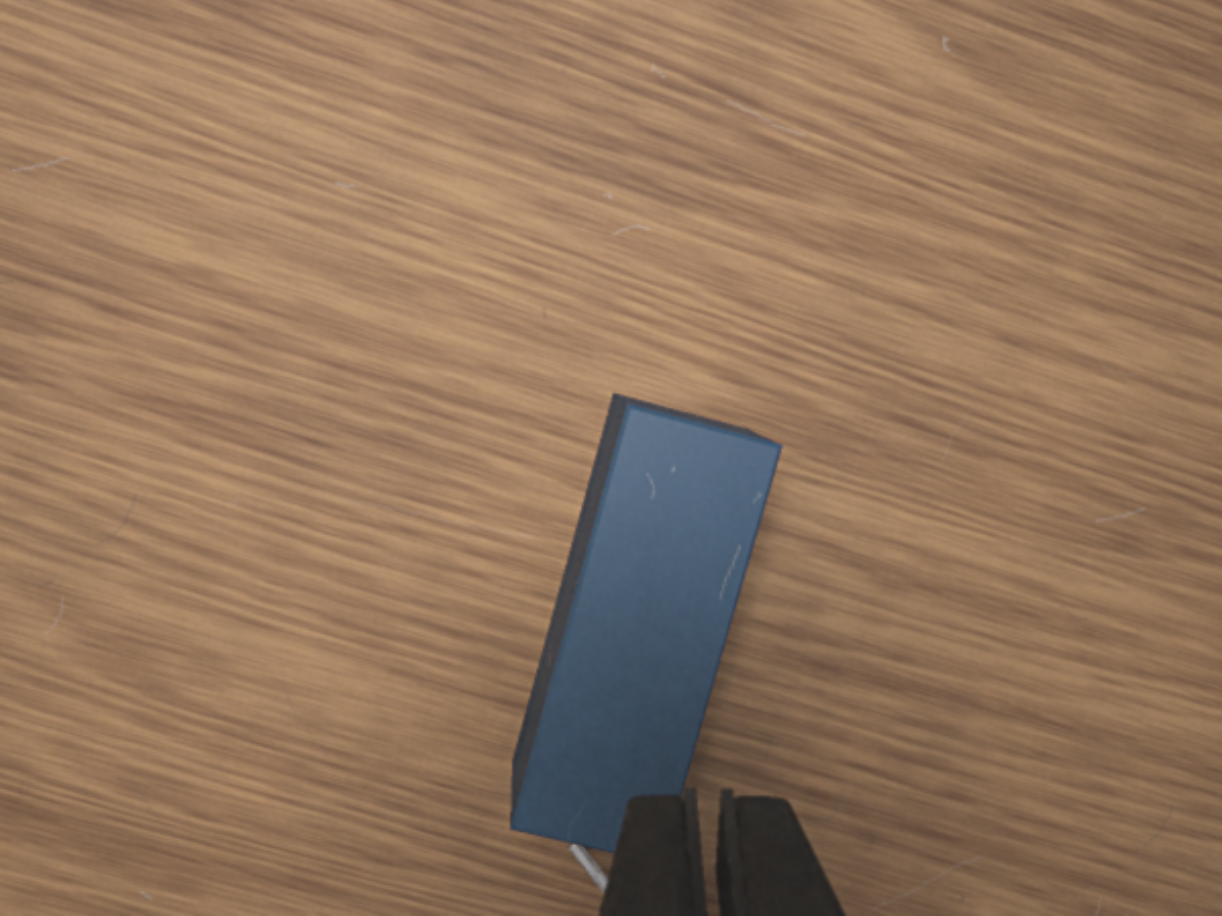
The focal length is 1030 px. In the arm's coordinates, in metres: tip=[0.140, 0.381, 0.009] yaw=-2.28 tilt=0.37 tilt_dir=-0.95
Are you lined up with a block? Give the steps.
Block: pixel (639, 619)
Spot straight below the gripper: (619, 587)
Error right in the image ~ 0.004 m
Error up in the image ~ -0.008 m
Image right, in the arm's axes = (cos(yaw), sin(yaw)) = (cos(-2.28), sin(-2.28)) = (-0.651, -0.759)
Image up, in the arm's axes = (-sin(yaw), cos(yaw)) = (0.759, -0.651)
Move = error right * image right + error up * image up = 0.004 * (-0.651, -0.759) + (-0.008) * (0.759, -0.651) = (-0.009, 0.002) m
Target = tip + move = (0.140, 0.381) + (-0.009, 0.002) = (0.131, 0.383) m
Distance to move = sqrt((-0.009)**2 + 0.002**2) = 0.009 m
Lined up (within 0.02 m)? 0.009 < 0.02, so yes
